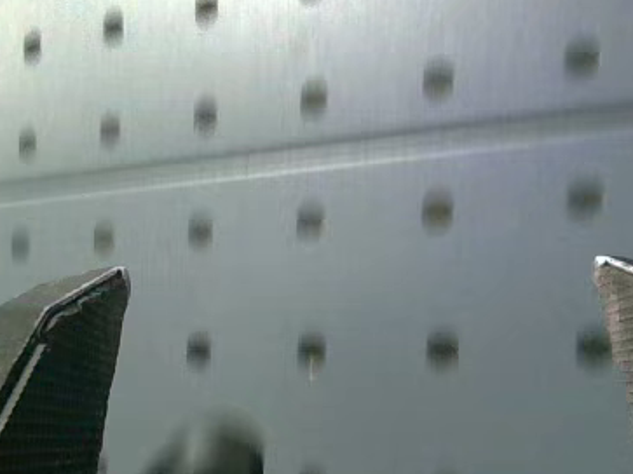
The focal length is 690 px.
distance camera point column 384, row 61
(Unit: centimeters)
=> 15.4
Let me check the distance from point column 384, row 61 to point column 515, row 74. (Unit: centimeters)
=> 2.8
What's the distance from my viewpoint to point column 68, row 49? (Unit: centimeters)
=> 18.2
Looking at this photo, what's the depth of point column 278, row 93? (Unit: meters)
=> 0.161
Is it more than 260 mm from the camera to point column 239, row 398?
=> no
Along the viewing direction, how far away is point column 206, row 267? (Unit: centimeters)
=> 16.2
